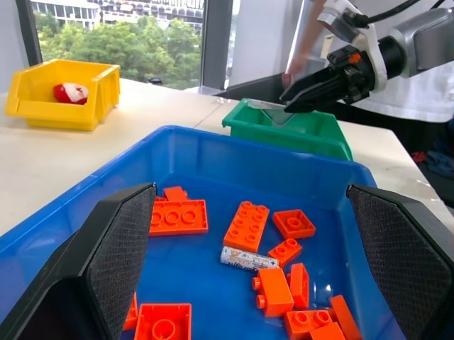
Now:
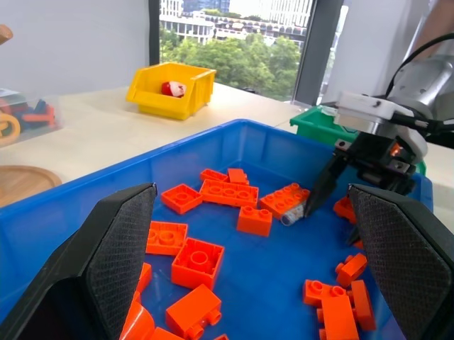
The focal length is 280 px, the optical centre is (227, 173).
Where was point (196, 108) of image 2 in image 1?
[105, 113]
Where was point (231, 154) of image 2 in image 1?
[161, 167]
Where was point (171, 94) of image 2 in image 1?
[69, 100]
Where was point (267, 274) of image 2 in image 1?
[243, 315]
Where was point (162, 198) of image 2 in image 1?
hidden
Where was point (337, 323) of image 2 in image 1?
out of view
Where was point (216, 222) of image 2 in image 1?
[168, 262]
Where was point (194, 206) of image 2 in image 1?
hidden
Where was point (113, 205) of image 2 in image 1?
on the gripper
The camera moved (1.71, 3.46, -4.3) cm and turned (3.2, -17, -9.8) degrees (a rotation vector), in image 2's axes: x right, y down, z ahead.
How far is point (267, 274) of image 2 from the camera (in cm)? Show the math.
Same point in image 1: (243, 315)
Lens distortion: small
Without the rotation = (243, 315) rotated by (-3.2, 17, 9.8) degrees = (303, 351)
Disparity in y = 351 - 274 = 77 px
Pixels from centre = 351 - 173 = 178 px
Depth = (focal length * move down - pixels from centre * move ahead) / disparity = (280 * 3.46 - 178 * (-4.3)) / 77 = (968.8 - (-765.4)) / 77 = 1734.2 / 77 = 22.5 cm
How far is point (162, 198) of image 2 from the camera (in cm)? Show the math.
Same point in image 1: hidden, so can't triangulate
Depth: about 28.0 cm
